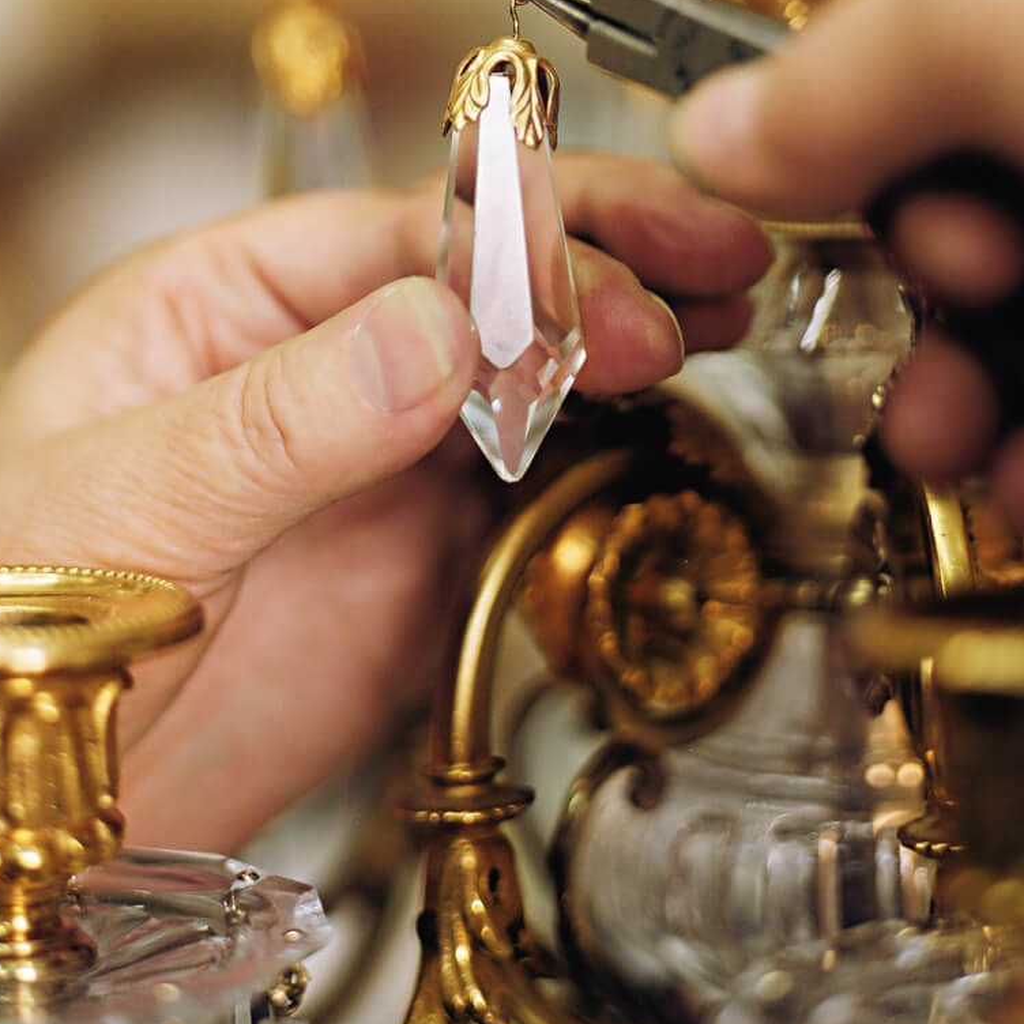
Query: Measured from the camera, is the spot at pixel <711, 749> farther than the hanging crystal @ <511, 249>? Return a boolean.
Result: true
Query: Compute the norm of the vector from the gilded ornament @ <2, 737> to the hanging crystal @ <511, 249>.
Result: My estimate is 4.4 inches.
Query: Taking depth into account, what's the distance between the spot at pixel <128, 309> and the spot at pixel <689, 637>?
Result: Around 5.1 inches.
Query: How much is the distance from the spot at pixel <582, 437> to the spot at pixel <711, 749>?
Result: Close to 2.6 inches.
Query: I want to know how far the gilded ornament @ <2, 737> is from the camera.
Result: Approximately 18.7 inches.
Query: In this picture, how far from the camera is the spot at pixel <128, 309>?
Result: Roughly 25.4 inches.
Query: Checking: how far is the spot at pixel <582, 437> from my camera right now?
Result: Its depth is about 24.0 inches.
